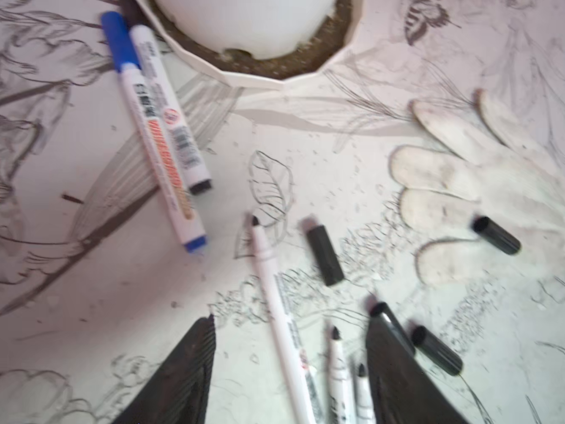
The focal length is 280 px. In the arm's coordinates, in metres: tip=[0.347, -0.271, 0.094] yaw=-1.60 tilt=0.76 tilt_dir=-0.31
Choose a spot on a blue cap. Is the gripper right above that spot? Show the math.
Blue cap: pixel (124, 54)
Where the gripper would land: (251, 299)
Error right in the picture ≈ -0.083 m
Error up in the picture ≈ 0.133 m
Picture right, in the arm's axes = (cos(yaw), sin(yaw)) = (cos(-1.60), sin(-1.60)) = (-0.029, -1.000)
Picture up, in the arm's axes = (-sin(yaw), cos(yaw)) = (1.000, -0.029)
Move = error right · picture right + error up · picture up = -0.083 · (-0.029, -1.000) + 0.133 · (1.000, -0.029) = (0.135, 0.079) m
New position = tip + move = (0.347, -0.271) + (0.135, 0.079) = (0.482, -0.192) m
Distance to move = √(0.135² + 0.079²) = 0.156 m
Lined up (within 0.02 m)? 0.156 ≥ 0.02, so no
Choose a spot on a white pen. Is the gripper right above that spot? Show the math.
White pen: pixel (285, 329)
Where the gripper would land: (251, 299)
Error right in the picture ≈ 0.017 m
Error up in the picture ≈ -0.014 m
Picture right, in the arm's axes = (cos(yaw), sin(yaw)) = (cos(-1.60), sin(-1.60)) = (-0.029, -1.000)
Picture up, in the arm's axes = (-sin(yaw), cos(yaw)) = (1.000, -0.029)
Move = error right · picture right + error up · picture up = 0.017 · (-0.029, -1.000) + (-0.014) · (1.000, -0.029) = (-0.014, -0.017) m
New position = tip + move = (0.347, -0.271) + (-0.014, -0.017) = (0.333, -0.288) m
Distance to move = √((-0.014)² + (-0.017)²) = 0.022 m
Lined up (within 0.02 m)? 0.022 ≥ 0.02, so no
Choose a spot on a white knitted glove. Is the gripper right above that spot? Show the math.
White knitted glove: pixel (501, 181)
Where the gripper would land: (251, 299)
Error right in the picture ≈ 0.203 m
Error up in the picture ≈ 0.078 m
Picture right, in the arm's axes = (cos(yaw), sin(yaw)) = (cos(-1.60), sin(-1.60)) = (-0.029, -1.000)
Picture up, in the arm's axes = (-sin(yaw), cos(yaw)) = (1.000, -0.029)
Move = error right · picture right + error up · picture up = 0.203 · (-0.029, -1.000) + 0.078 · (1.000, -0.029) = (0.072, -0.205) m
New position = tip + move = (0.347, -0.271) + (0.072, -0.205) = (0.419, -0.476) m
Distance to move = √(0.072² + (-0.205)²) = 0.217 m
Lined up (within 0.02 m)? 0.217 ≥ 0.02, so no
